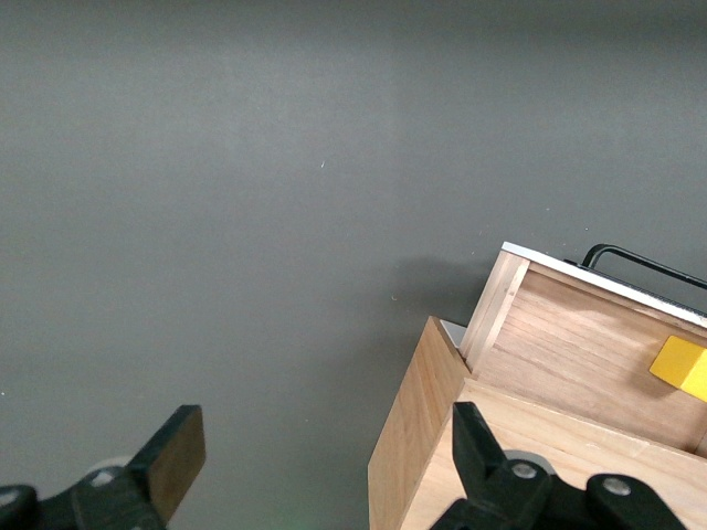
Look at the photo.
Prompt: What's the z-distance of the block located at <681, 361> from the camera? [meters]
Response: 0.444 meters

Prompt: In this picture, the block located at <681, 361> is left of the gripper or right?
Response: right

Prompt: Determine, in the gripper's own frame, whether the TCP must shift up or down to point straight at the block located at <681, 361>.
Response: down

